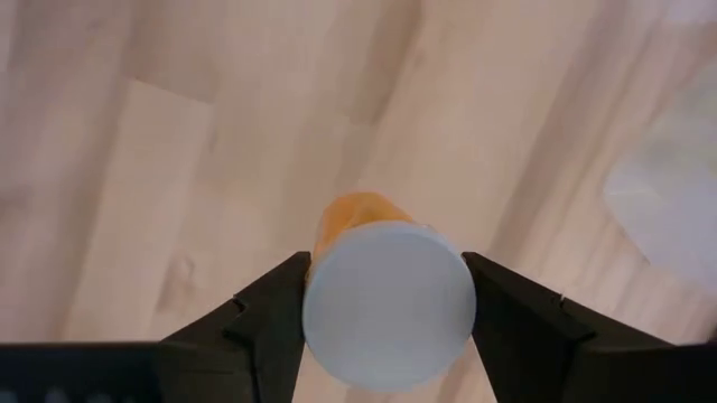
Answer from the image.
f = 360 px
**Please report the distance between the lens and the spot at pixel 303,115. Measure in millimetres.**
I'd say 209 millimetres.

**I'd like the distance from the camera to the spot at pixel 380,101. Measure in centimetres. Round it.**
Looks like 22 centimetres.

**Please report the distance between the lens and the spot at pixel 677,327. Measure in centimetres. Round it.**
The camera is 34 centimetres from the spot at pixel 677,327.

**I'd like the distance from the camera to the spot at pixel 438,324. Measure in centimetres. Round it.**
Somewhere near 9 centimetres.

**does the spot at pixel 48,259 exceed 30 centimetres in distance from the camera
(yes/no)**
no

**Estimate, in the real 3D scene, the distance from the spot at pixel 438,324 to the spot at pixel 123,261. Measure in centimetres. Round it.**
My estimate is 19 centimetres.

